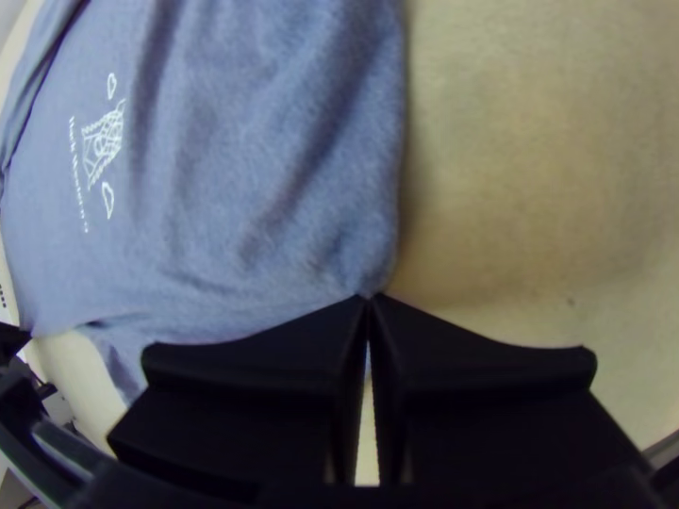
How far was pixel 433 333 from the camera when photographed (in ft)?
0.205

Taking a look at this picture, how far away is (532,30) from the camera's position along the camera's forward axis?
0.073 m

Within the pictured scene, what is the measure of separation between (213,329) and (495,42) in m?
0.165

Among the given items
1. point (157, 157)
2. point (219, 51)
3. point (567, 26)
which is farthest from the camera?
point (157, 157)

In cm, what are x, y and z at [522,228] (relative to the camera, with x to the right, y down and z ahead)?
(6.0, -0.7, 9.4)

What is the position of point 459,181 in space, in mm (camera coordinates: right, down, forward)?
(38, -23, 96)

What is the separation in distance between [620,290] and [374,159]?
104 millimetres

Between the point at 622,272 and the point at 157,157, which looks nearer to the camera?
the point at 622,272

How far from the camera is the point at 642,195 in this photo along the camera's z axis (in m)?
0.075

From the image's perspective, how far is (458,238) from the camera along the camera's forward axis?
0.101 m

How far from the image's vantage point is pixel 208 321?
0.144 meters

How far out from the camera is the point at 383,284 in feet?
0.358

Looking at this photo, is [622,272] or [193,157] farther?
[193,157]

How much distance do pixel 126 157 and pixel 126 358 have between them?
14.2 cm

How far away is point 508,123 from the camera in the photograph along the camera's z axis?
8.6 cm

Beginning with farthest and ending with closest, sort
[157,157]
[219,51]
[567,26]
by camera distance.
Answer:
[157,157]
[219,51]
[567,26]

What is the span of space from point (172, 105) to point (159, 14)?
0.054 metres

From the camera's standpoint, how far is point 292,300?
123mm

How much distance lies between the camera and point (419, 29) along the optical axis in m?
0.086

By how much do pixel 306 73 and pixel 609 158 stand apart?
107 mm

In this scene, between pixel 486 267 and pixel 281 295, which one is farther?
pixel 281 295

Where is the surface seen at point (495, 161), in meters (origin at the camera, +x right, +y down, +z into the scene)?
(0.049, -0.029, 0.091)

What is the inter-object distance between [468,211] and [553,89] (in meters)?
0.052
